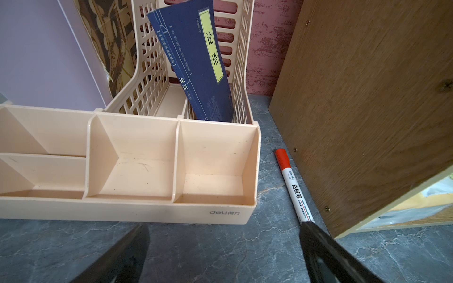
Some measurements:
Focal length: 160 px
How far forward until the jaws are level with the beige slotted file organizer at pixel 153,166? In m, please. 0.096 m in the pointing direction.
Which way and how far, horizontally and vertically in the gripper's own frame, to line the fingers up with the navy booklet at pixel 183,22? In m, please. The alignment correction needed for the navy booklet at pixel 183,22 in the gripper frame is 0.047 m to the left and 0.119 m up.
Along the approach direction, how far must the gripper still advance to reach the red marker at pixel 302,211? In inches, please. 3.0 in ahead.
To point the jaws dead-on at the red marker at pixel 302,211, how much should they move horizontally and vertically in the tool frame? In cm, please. The in-plane displacement from the gripper axis to the red marker at pixel 302,211 amounts to 9.7 cm to the right and 7.4 cm down.
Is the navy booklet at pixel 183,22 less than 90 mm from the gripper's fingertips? No.
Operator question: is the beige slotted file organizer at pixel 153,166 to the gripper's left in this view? Yes.
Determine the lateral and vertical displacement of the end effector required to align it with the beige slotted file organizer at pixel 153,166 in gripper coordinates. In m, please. Shift 0.086 m to the left and 0.025 m down.
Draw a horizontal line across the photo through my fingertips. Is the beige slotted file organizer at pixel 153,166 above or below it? In the photo, the beige slotted file organizer at pixel 153,166 is above the fingertips.
